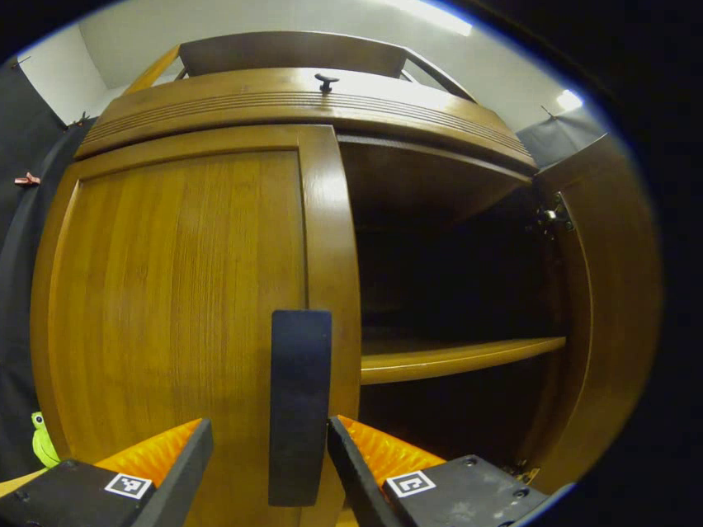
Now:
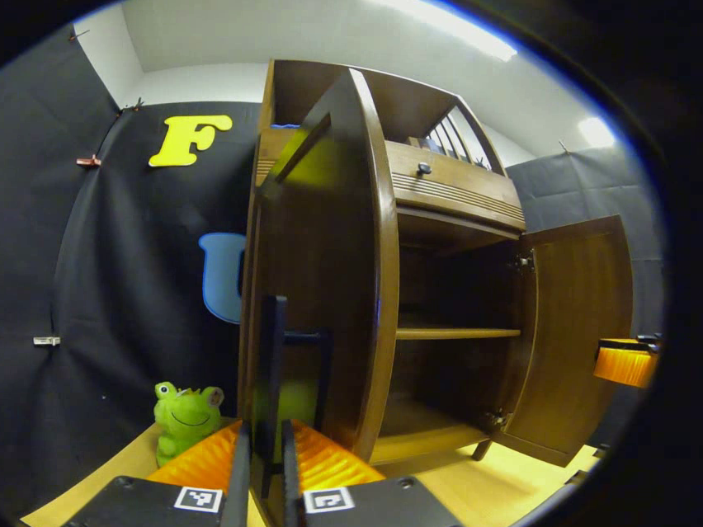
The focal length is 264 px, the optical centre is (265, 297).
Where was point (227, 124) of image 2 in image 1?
hidden
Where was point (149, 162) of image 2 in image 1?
hidden
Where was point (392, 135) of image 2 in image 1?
hidden
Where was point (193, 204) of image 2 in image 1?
hidden
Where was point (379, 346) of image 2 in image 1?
moved
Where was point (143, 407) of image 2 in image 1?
hidden
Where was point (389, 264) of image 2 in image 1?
moved
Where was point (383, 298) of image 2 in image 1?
moved
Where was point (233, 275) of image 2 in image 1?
hidden
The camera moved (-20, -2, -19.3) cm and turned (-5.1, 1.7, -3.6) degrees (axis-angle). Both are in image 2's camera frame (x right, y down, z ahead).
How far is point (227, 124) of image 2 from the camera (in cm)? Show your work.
Same point in image 1: hidden, so can't triangulate
Estimated depth ≈ 84.7 cm
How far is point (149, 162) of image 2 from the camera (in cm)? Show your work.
Same point in image 1: hidden, so can't triangulate
Estimated depth ≈ 78.7 cm
